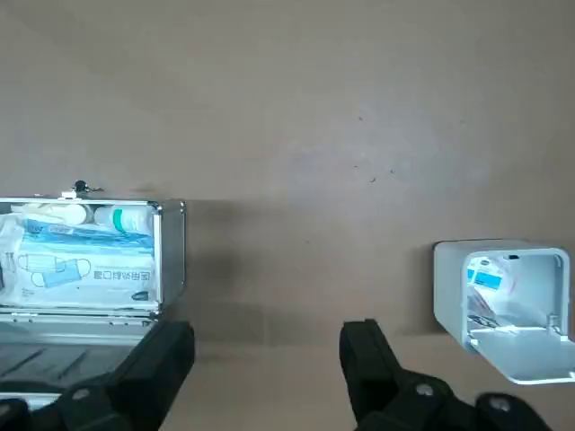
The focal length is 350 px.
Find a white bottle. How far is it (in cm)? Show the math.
Pixel: (135, 219)
Opposite edges: (122, 232), (125, 206)
Size in the image = √((125 − 122)² + (232 − 206)²) = 26 px
Real size ≈ 3.7 cm
Depth = focal length × real size ÷ size in the image = 350 × 3.7 ÷ 26 = 49.8 cm
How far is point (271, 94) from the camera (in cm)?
56.3
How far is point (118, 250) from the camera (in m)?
0.483
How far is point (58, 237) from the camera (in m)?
0.488
